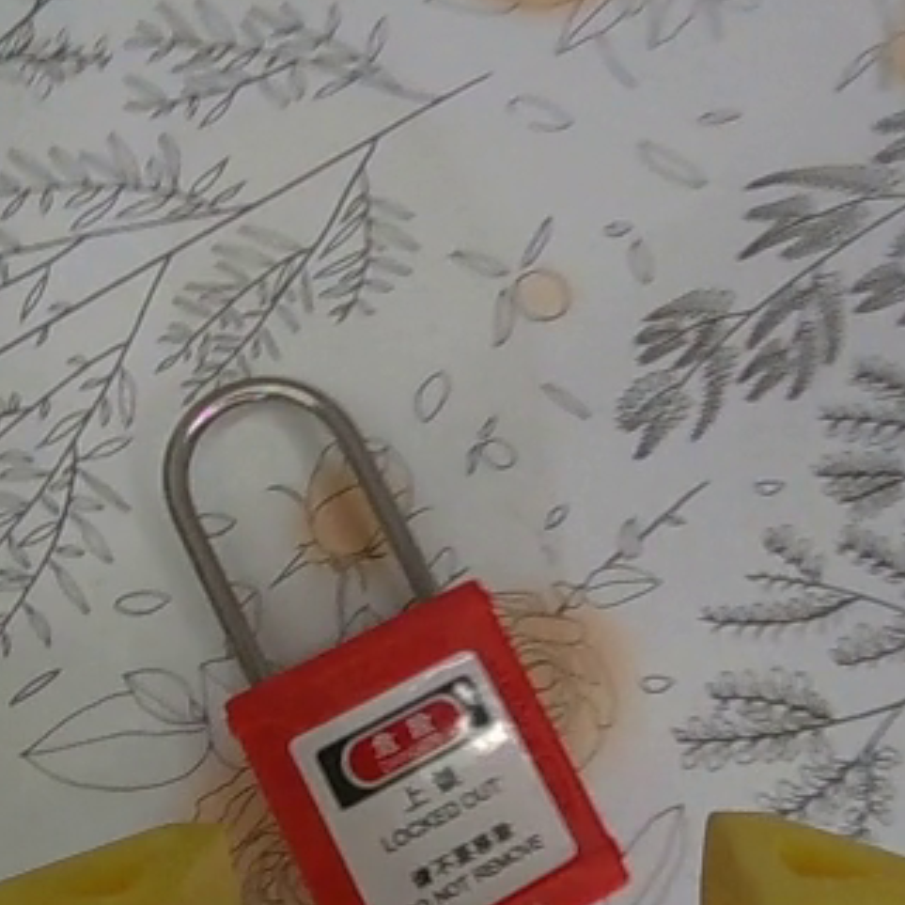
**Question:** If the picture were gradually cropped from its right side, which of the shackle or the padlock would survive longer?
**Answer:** The shackle

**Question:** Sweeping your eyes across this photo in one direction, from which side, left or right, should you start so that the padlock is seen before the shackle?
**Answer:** Right

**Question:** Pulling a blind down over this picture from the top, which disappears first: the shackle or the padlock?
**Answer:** The shackle

